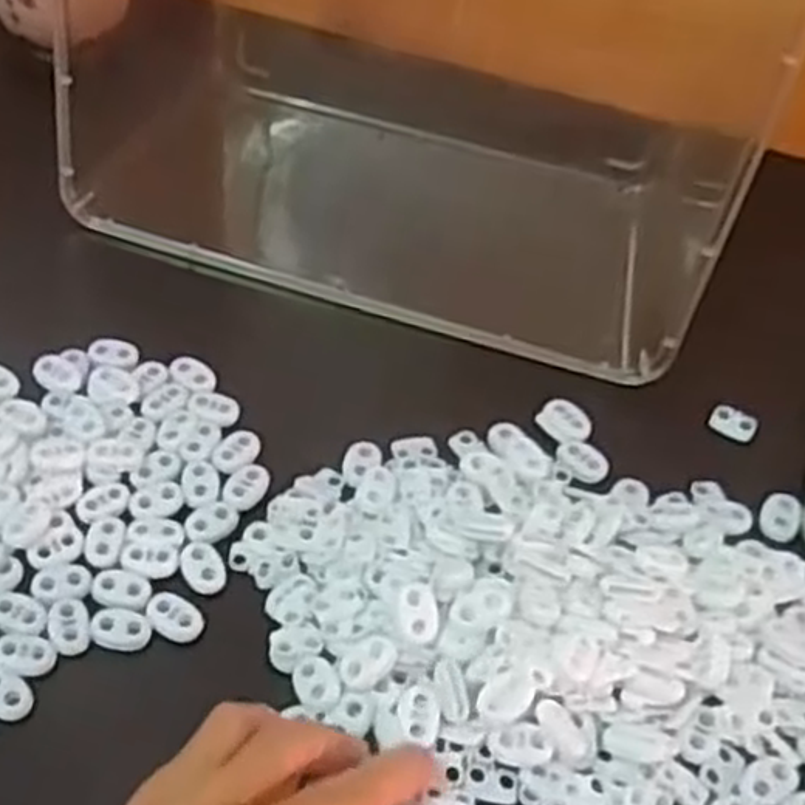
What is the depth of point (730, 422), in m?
0.474
